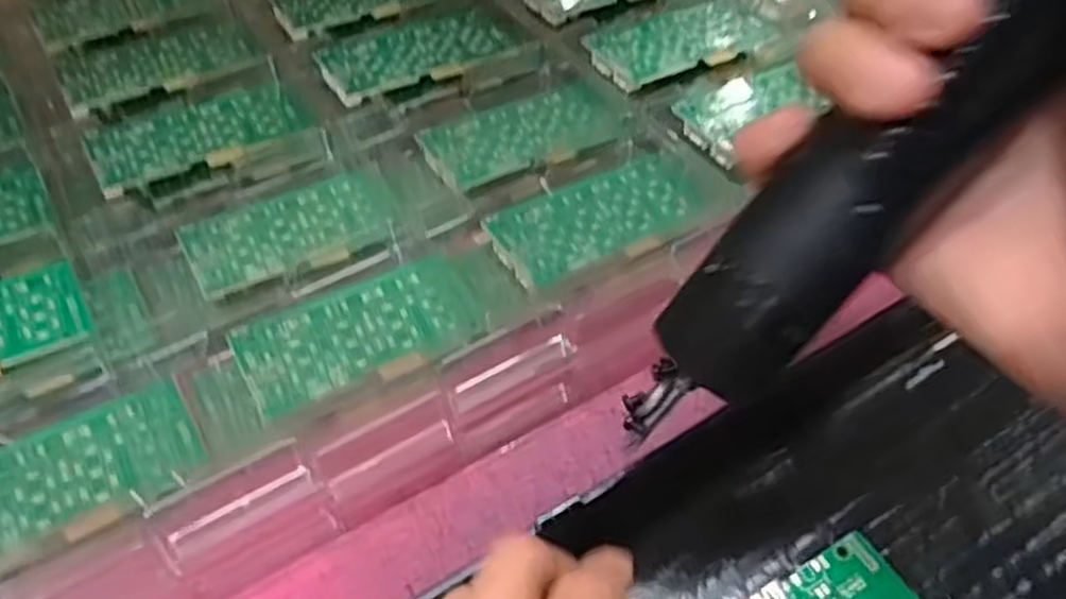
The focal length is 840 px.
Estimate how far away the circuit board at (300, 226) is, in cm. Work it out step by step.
Opposite edges: (189, 265), (393, 201)
Physical size: about 9.3 cm
Size in the image = sqrt((393 - 189)^2 + (265 - 201)^2) = 214 px
Depth = focal length * physical size / size in the image = 840 * 9.3 / 214 = 36.5 cm
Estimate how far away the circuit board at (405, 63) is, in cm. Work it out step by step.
Opposite edges: (324, 81), (500, 25)
Physical size: about 9.3 cm
Size in the image = sqrt((500 - 324)^2 + (81 - 25)^2) = 185 px
Depth = focal length * physical size / size in the image = 840 * 9.3 / 185 = 42.2 cm
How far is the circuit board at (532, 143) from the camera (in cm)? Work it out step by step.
Opposite edges: (429, 164), (611, 104)
Physical size: about 9.1 cm
Size in the image = sqrt((611 - 429)^2 + (164 - 104)^2) = 192 px
Depth = focal length * physical size / size in the image = 840 * 9.1 / 192 = 39.8 cm
